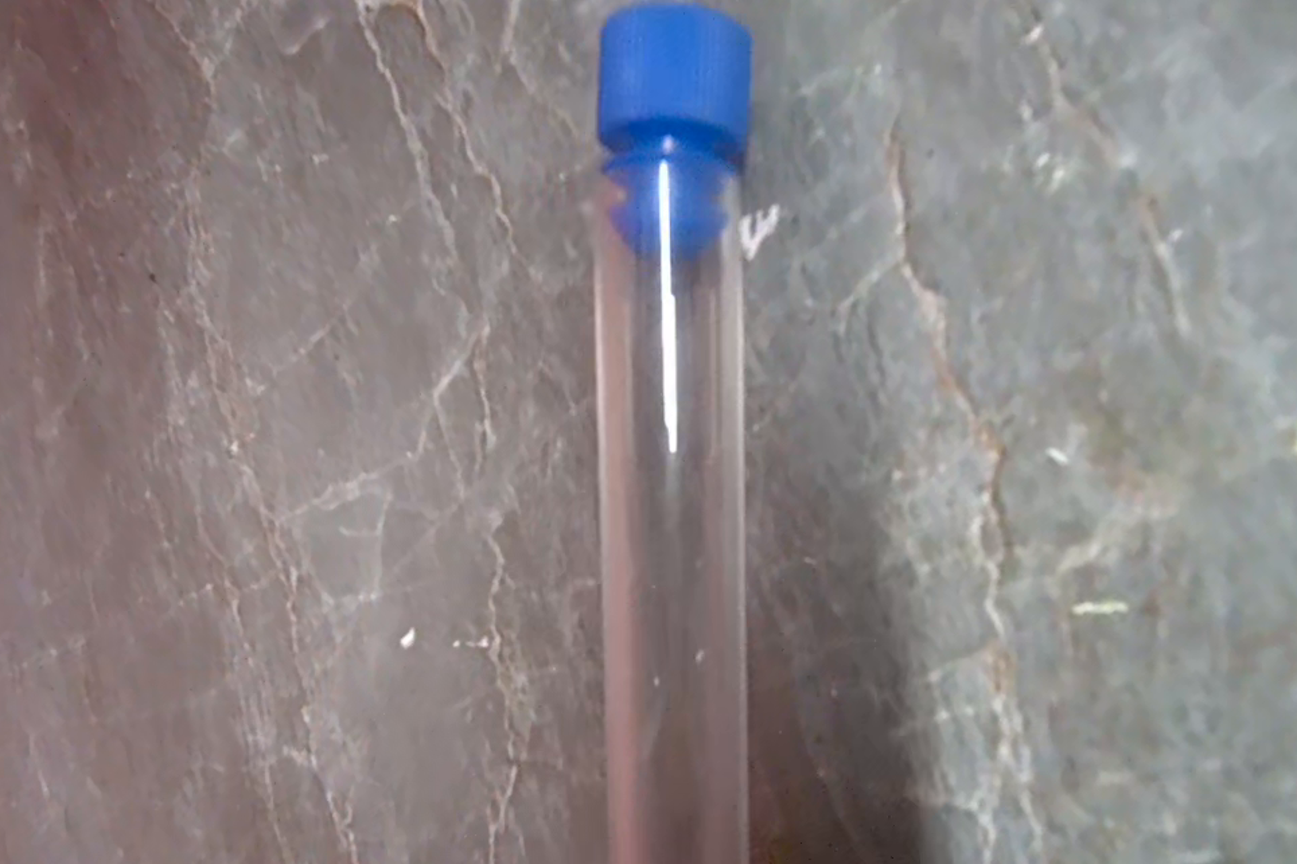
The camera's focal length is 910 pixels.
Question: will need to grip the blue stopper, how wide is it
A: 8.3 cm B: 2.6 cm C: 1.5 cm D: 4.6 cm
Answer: C

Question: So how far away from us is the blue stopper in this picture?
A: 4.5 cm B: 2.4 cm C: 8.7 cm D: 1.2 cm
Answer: C

